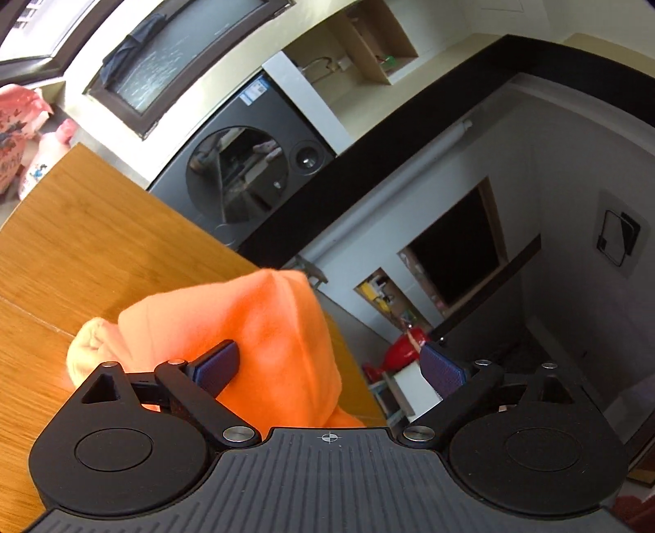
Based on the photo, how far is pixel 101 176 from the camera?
27.6cm

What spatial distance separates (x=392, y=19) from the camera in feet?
4.693

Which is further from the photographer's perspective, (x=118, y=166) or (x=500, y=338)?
(x=500, y=338)

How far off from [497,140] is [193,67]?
2.566 meters

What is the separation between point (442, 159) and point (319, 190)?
4.235 ft

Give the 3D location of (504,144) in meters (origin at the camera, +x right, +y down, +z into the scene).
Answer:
(1.719, -1.232, 2.425)

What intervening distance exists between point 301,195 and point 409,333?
48.30 inches

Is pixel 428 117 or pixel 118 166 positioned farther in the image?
pixel 428 117

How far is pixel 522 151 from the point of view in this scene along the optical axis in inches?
100.34

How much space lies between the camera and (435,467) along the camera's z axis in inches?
1.93

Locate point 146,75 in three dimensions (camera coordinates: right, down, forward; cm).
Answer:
(-83.8, -90.8, 101.4)

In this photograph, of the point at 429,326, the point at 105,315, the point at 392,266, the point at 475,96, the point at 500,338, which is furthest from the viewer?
the point at 500,338

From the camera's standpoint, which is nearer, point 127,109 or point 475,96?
point 127,109

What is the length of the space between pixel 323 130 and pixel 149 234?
135.2cm

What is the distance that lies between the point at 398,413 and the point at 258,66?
204.5 cm

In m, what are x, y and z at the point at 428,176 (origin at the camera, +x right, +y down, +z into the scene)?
(0.845, -0.798, 2.378)

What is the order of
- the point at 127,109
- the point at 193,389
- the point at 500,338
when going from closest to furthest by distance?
1. the point at 193,389
2. the point at 127,109
3. the point at 500,338

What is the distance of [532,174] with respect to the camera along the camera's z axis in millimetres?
2815

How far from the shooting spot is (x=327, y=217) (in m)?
1.777

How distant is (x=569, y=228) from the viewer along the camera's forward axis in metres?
2.854

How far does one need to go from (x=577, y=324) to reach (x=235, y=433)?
6.016 m

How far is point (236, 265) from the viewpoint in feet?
1.486

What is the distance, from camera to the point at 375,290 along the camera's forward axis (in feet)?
10.537
